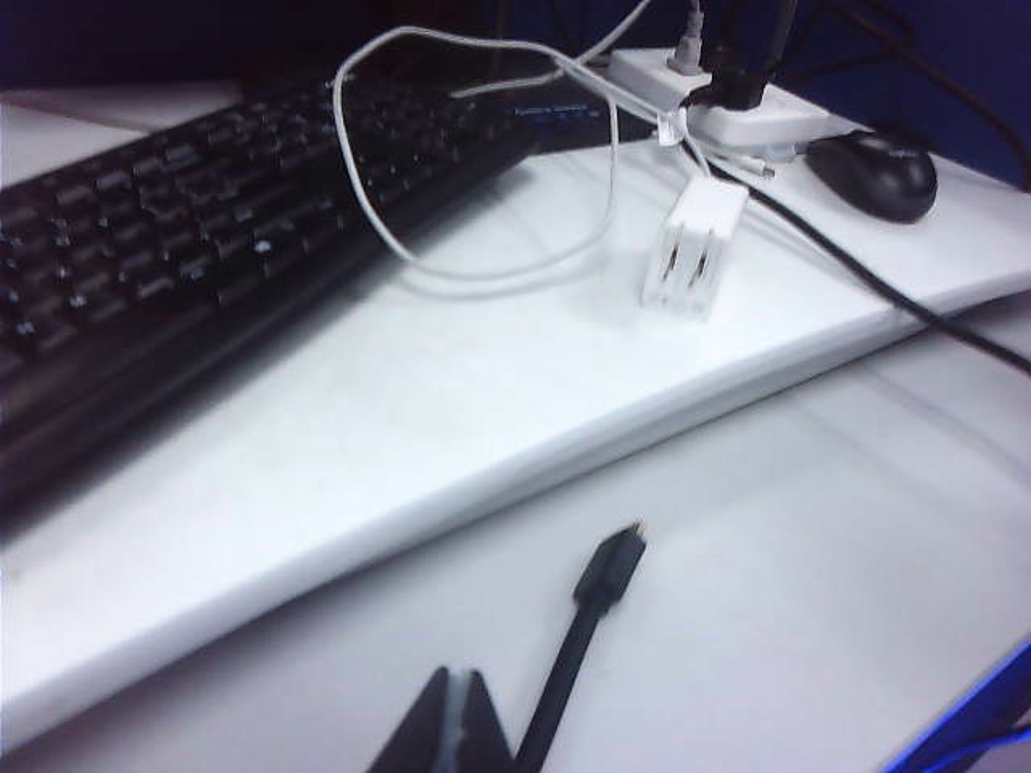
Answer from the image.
Find the black mouse in the camera frame (x right, y up, z backward) and report its coordinates in m.
0.209, 0.129, -0.441
Give the 3D coordinates of the white power strip relative to the camera origin, in m, with the axis convention x right, y up, z backward.
0.178, 0.186, -0.512
